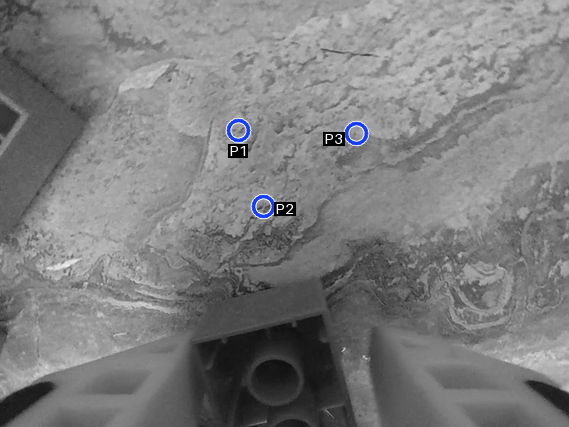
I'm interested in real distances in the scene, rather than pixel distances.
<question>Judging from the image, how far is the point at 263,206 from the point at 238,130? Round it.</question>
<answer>2 centimetres</answer>
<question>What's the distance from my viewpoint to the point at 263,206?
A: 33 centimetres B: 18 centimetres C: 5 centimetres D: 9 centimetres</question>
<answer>D</answer>
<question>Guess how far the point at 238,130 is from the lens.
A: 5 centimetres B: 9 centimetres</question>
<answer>B</answer>
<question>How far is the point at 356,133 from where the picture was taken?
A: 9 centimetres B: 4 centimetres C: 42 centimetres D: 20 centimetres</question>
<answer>A</answer>
